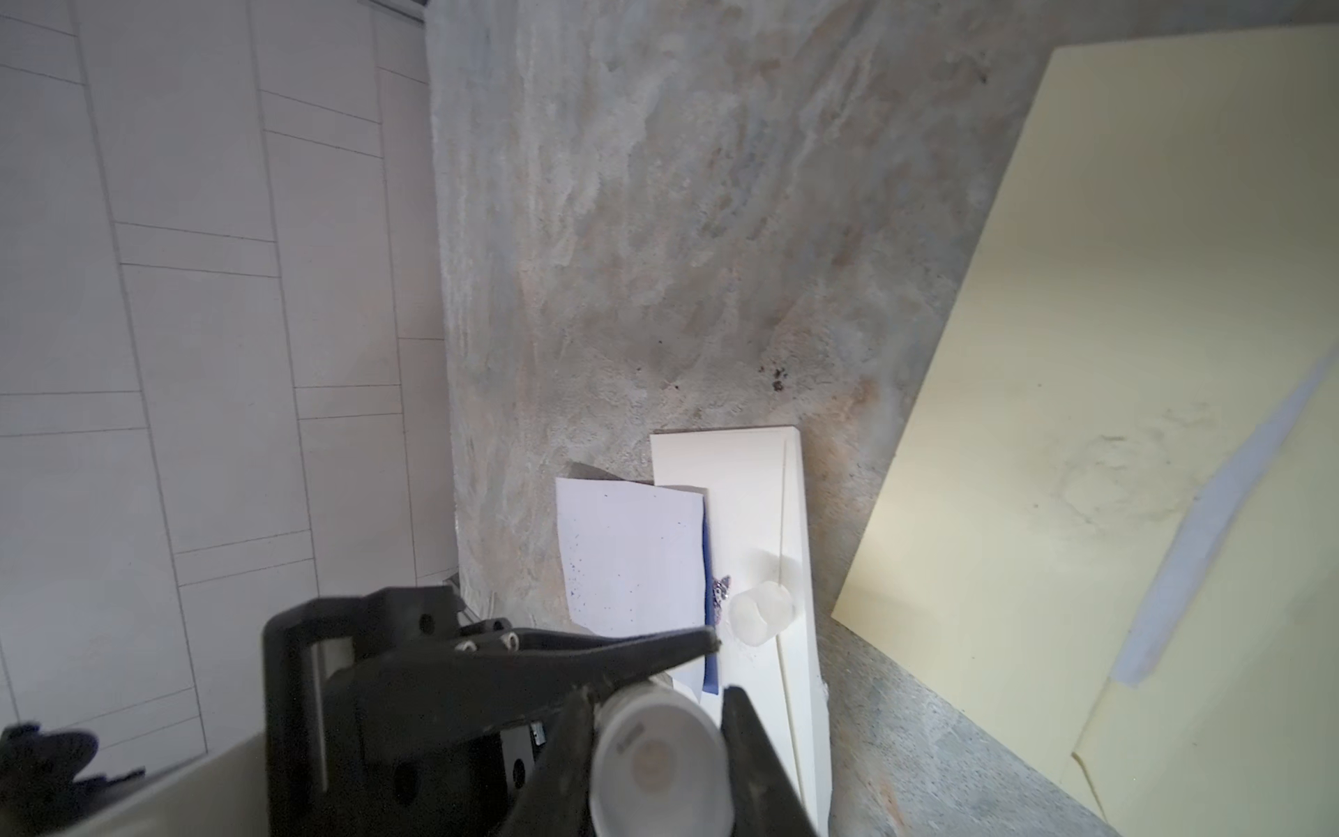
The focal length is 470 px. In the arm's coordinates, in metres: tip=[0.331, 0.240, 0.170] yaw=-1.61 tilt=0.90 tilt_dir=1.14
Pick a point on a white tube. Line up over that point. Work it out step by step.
White tube: pixel (655, 761)
Where the gripper would land: (927, 533)
Offset right in the picture ≈ 0.014 m (measured parallel to the ground, though from here the point appears left of the landing spot)
Offset up in the picture ≈ 0.005 m (measured parallel to the ground, though from here the point appears below the landing spot)
Picture right, in the arm's axes = (cos(yaw), sin(yaw)) = (cos(-1.61), sin(-1.61)) = (-0.039, -0.999)
Picture up, in the arm's axes = (-sin(yaw), cos(yaw)) = (0.999, -0.039)
Move = offset right · picture right + offset up · picture up = 0.014 · (-0.039, -0.999) + 0.005 · (0.999, -0.039) = (0.004, -0.014) m
Goal = tip + move = (0.331, 0.240) + (0.004, -0.014) = (0.335, 0.226) m
Length of the move = √(0.004² + (-0.014)²) = 0.015 m
Already lined up (within 0.02 m)? 0.015 < 0.02, so yes
